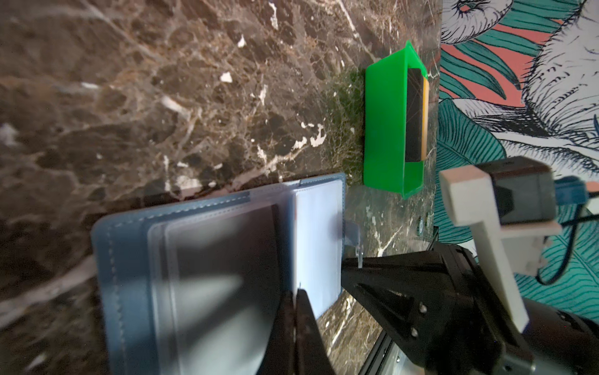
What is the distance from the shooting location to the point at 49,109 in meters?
0.060

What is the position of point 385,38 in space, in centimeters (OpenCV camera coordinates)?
(11.1, -15.9, 25.0)

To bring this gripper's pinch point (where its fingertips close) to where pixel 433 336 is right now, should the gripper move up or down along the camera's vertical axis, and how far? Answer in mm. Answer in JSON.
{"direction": "down", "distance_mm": 51}

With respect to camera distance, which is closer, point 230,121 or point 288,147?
point 230,121

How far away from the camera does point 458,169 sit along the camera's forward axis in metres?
0.139

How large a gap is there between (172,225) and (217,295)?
1.44 inches

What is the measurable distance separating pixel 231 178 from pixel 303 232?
0.060 metres

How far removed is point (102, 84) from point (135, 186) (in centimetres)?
3.3

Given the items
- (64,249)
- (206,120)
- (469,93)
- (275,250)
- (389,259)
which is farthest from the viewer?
(469,93)

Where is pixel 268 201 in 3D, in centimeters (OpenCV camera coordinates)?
(-1.3, 1.0, 11.2)

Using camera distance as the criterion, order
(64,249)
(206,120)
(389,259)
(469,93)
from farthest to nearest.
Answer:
(469,93) > (389,259) > (206,120) > (64,249)

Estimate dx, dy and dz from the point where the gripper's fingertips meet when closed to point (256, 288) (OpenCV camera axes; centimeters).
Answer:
(-1.8, 0.1, 1.4)

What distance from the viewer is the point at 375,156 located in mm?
207

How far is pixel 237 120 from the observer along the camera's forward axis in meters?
0.106

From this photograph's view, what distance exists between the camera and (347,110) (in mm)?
190

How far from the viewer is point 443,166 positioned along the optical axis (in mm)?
628

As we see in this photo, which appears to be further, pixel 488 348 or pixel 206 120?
pixel 488 348

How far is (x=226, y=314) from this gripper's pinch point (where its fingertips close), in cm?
3.1

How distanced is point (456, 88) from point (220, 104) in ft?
2.381

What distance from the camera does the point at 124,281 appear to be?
71 millimetres

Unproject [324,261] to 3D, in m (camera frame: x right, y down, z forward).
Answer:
(0.023, 0.056, 0.158)

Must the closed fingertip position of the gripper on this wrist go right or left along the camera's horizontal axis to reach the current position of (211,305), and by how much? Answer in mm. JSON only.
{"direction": "left", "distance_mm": 35}

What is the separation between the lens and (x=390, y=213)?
0.988ft

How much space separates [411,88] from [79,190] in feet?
0.818

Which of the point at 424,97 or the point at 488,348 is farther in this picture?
the point at 424,97

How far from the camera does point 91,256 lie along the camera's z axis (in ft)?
0.224
